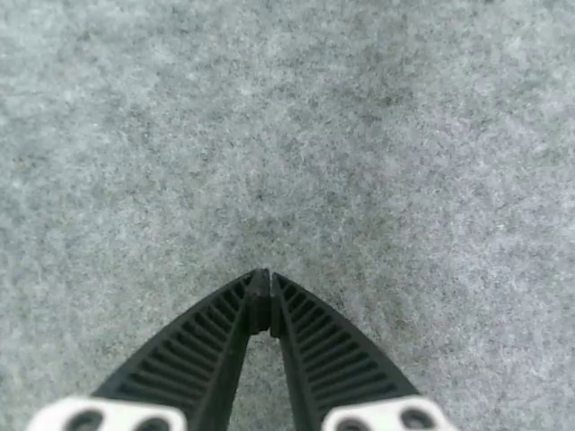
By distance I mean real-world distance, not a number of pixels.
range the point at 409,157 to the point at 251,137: 2.2 inches
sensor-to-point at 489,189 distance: 5.7 inches
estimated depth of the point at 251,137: 5.5 inches
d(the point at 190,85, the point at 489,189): 4.4 inches
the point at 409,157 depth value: 5.6 inches
